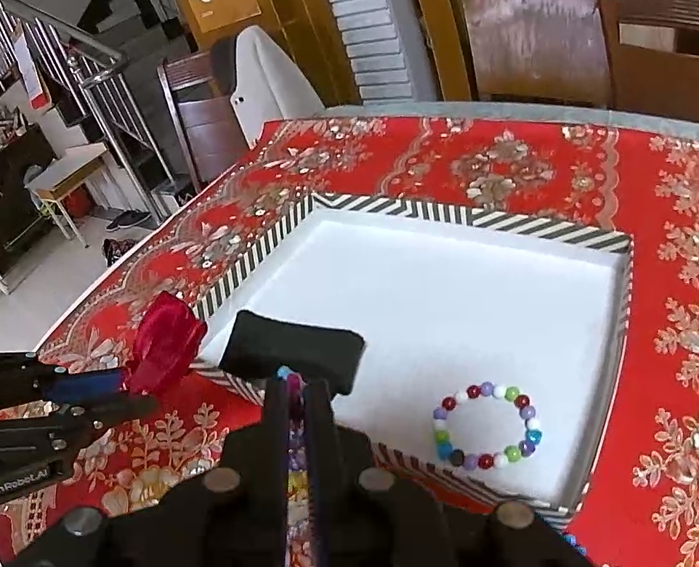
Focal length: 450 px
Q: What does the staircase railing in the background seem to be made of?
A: The railing seems to be made of shiny metal.
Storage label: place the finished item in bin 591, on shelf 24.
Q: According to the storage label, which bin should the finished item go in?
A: The finished item should go in bin 591.
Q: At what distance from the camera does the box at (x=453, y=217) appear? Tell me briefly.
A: Roughly 0.396 m from the viewpoint.
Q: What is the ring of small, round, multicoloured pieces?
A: It is a beaded bracelet.
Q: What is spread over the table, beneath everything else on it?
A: A red floral tablecloth
